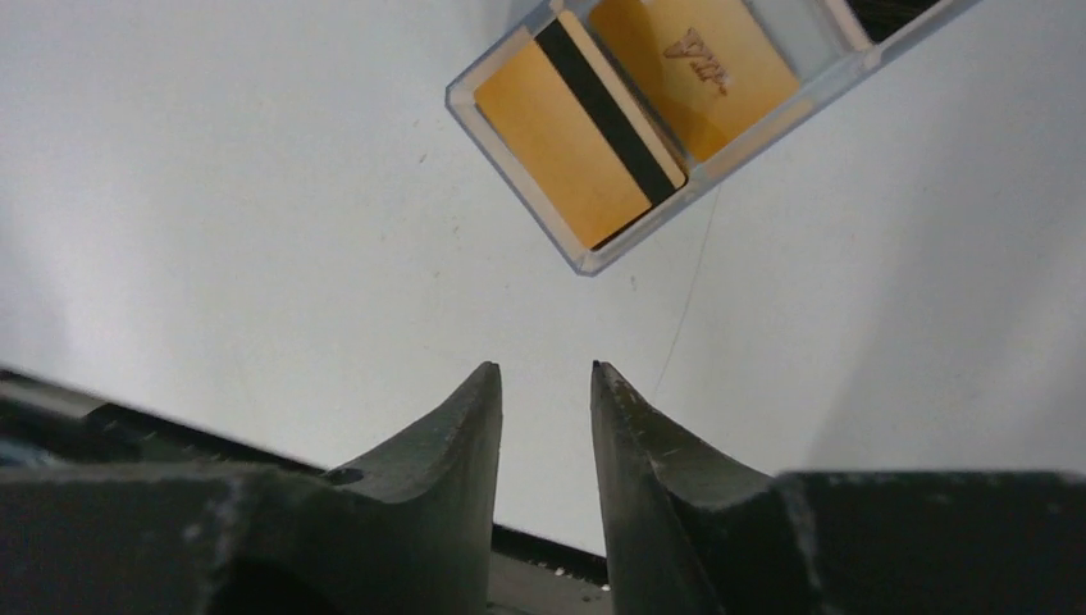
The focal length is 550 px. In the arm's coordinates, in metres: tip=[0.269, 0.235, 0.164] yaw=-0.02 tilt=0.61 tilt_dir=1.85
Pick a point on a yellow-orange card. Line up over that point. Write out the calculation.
Yellow-orange card: at (699, 58)
Going straight down, the gripper lands at: (603, 262)
Gap right in the image ≈ 0.040 m
Gap up in the image ≈ 0.094 m
Image right, in the arm's axes = (cos(yaw), sin(yaw)) = (cos(-0.02), sin(-0.02)) = (1.000, -0.020)
Image up, in the arm's axes = (-sin(yaw), cos(yaw)) = (0.020, 1.000)
Move = gap right × image right + gap up × image up = 0.040 × (1.000, -0.020) + 0.094 × (0.020, 1.000) = (0.042, 0.093) m
Target = tip + move = (0.269, 0.235) + (0.042, 0.093) = (0.311, 0.328) m
Length of the move = √(0.042² + 0.093²) = 0.102 m
Already lined up (within 0.02 m)? 0.102 ≥ 0.02, so no
